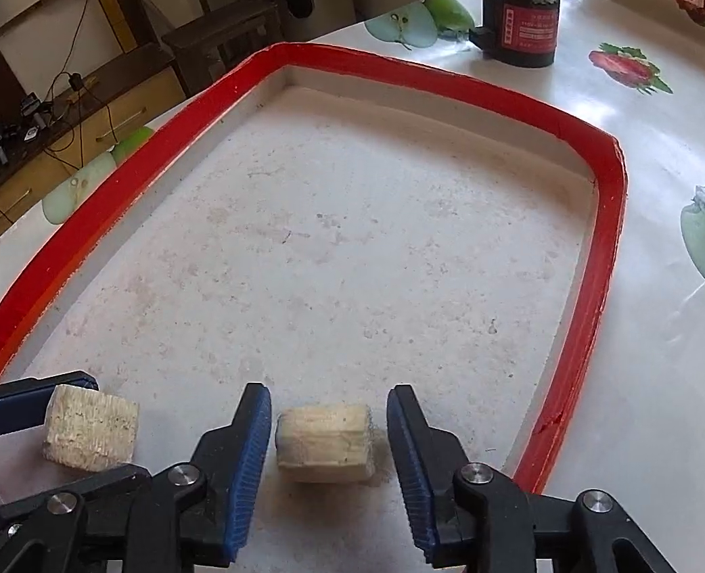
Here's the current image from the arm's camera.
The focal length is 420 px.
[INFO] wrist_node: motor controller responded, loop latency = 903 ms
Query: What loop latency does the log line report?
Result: The log line reports a loop latency of 903 ms.
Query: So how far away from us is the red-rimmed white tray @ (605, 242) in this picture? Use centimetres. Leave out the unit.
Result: 14.0
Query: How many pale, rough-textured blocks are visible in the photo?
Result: Two pale, rough-textured blocks are visible.
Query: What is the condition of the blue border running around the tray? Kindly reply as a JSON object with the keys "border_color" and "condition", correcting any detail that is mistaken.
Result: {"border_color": "red, not blue", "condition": "slightly worn along the edges"}
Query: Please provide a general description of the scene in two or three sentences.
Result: A shallow tray with a scuffed pale interior rests on a table covered by a glossy cloth printed with fruit. Dark gripper fingers reach in from the bottom of the view, near pale, rough-textured blocks. A dark container with a label stands on the table beyond the tray, and wooden furniture with cables is visible in the background.
